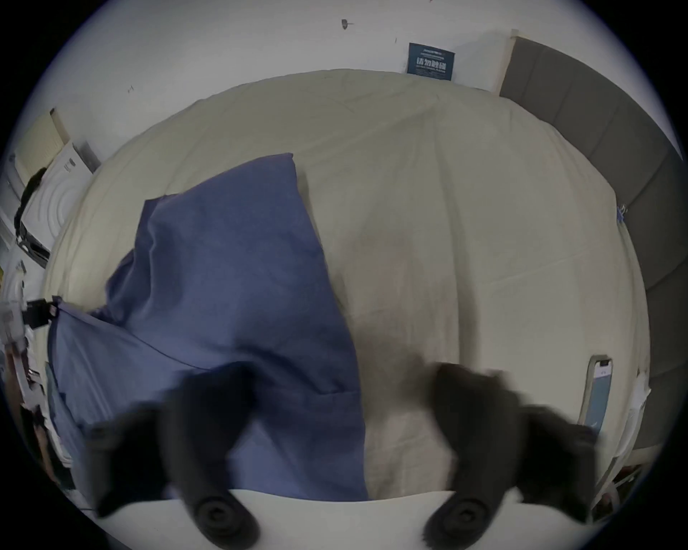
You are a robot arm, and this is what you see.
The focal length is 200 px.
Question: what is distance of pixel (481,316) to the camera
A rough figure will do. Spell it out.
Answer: one hundred three millimetres

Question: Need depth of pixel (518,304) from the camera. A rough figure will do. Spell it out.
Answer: one hundred four millimetres

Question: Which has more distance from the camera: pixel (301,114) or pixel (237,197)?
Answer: pixel (301,114)

